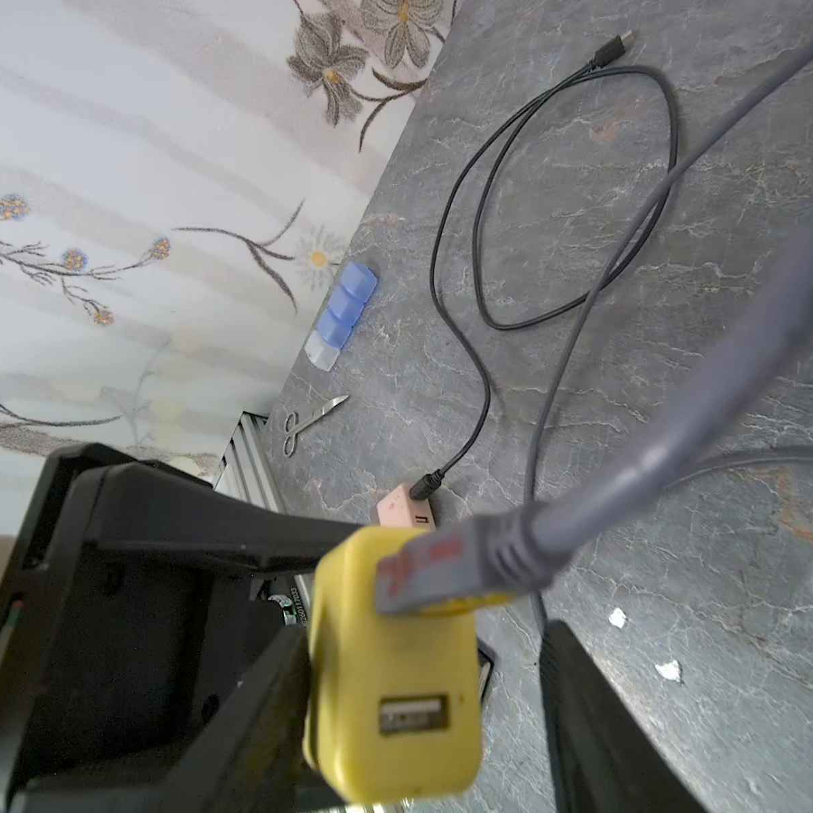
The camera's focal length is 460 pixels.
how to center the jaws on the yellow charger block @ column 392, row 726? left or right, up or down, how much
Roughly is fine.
left: 5 mm and down: 1 mm
